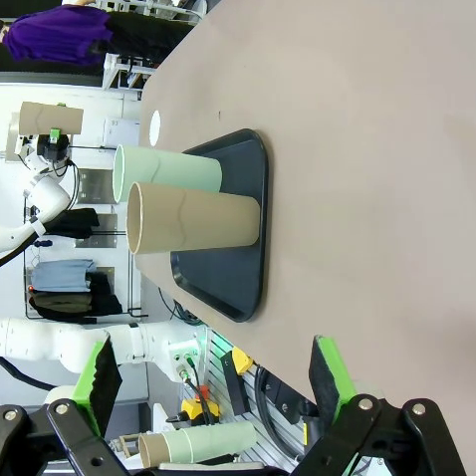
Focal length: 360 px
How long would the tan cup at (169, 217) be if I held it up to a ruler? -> 16.7 cm
